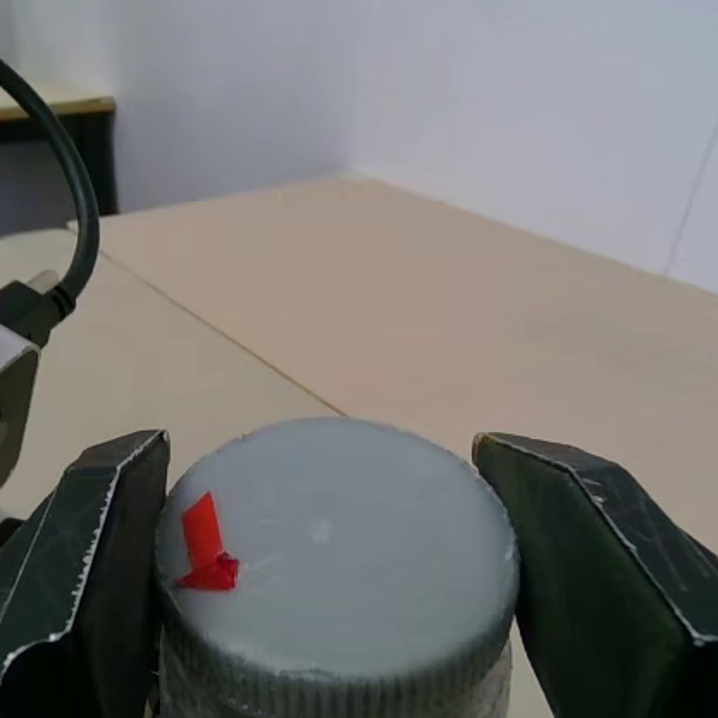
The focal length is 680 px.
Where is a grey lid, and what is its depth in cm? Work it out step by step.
Position in the image: (365, 617)
Opposite edges: (159, 575), (517, 575)
Span in pixels = 517 − 159 = 358 px
Actual span ≈ 4.3 cm
Distance = focal length × actual span / span in pixels = 680 × 4.3 / 358 = 8.2 cm
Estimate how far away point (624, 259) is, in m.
0.63
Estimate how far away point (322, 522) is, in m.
0.09
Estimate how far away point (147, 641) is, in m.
0.08
